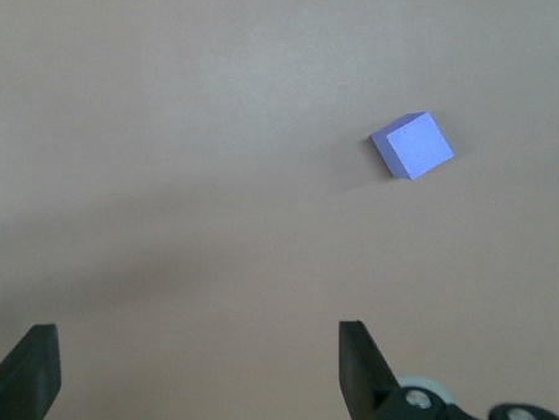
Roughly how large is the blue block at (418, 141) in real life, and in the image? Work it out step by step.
True size ≈ 7.1 cm
Edge pixels: (385, 160), (439, 130)
Size in the image = √((439 - 385)² + (160 - 130)²) = 62 px
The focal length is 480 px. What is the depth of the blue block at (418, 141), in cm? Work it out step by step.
Depth = focal length · true size / size in the image = 480 · 7.1 / 62 = 55.0 cm
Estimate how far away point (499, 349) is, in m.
0.631
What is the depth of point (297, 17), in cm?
59.4
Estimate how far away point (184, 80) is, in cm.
59.6
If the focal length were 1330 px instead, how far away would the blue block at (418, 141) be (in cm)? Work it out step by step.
Depth = focal length · true size / size in the image = 1330 · 7.1 / 62 = 152.3 cm
